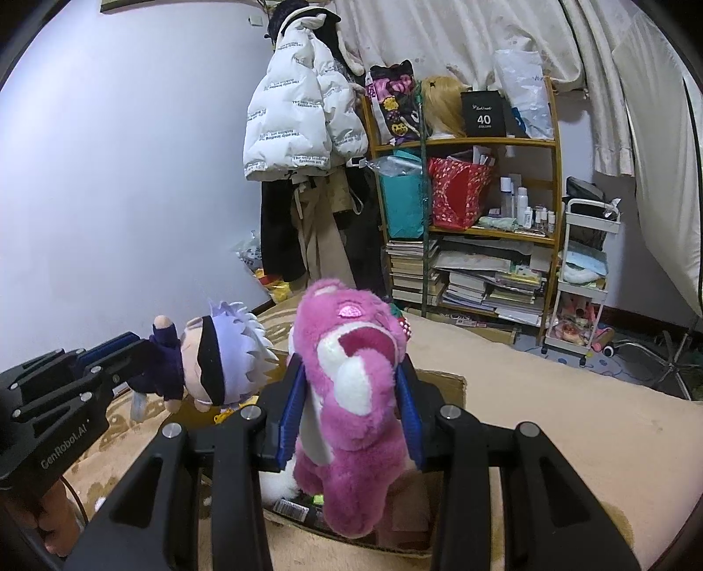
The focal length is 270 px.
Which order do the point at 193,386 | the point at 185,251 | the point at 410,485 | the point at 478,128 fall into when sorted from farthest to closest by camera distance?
the point at 185,251 > the point at 478,128 > the point at 410,485 > the point at 193,386

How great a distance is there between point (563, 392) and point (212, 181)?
54.60 inches

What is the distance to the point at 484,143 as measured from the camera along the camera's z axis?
2.360 feet

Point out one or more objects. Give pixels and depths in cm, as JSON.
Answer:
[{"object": "pink plush bear", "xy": [352, 395], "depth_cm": 8.4}]

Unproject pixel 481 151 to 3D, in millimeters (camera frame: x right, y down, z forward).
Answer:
(439, -470, 744)

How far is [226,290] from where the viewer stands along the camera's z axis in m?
1.24

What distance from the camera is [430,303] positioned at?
1.06 meters

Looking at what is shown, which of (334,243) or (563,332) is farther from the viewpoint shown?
(334,243)

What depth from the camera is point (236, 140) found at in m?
1.09

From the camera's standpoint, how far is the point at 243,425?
0.07m

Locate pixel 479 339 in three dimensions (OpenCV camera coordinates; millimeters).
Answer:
(213, 79, 409)

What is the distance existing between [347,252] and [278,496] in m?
1.07

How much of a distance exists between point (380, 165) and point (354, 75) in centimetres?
52.1

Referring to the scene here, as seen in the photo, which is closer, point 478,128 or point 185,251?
point 478,128

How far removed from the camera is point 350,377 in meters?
0.09

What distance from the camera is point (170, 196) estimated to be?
3.104 ft

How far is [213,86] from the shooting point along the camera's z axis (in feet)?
2.97

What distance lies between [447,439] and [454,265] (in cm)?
100.3
